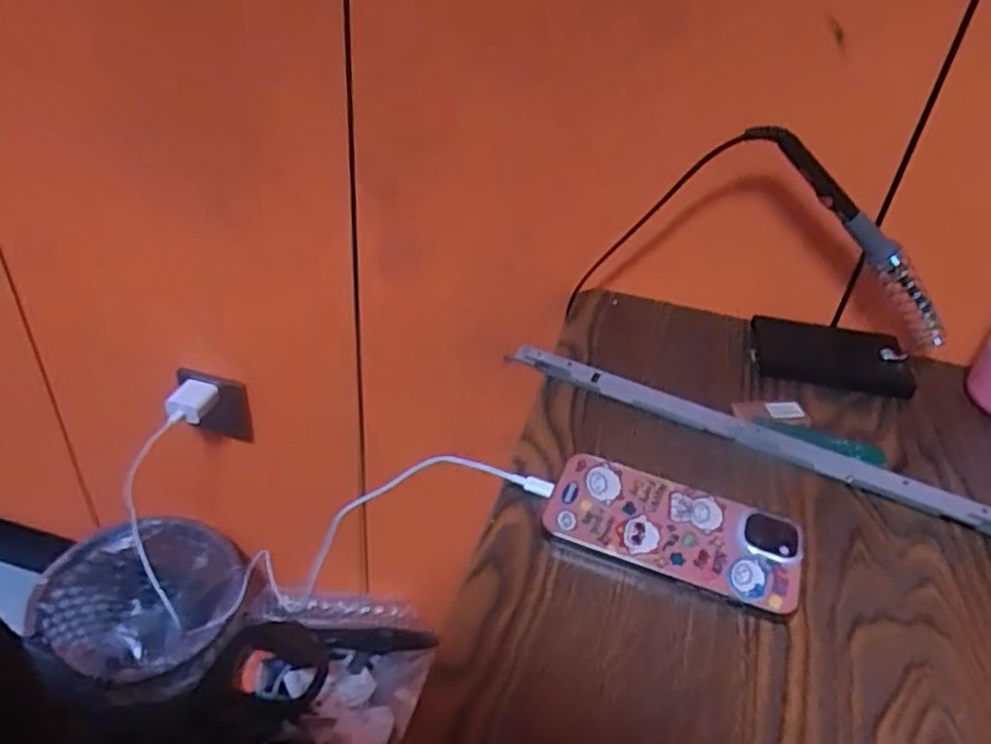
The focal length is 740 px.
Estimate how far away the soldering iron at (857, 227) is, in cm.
52.5
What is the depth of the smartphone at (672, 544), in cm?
43.0
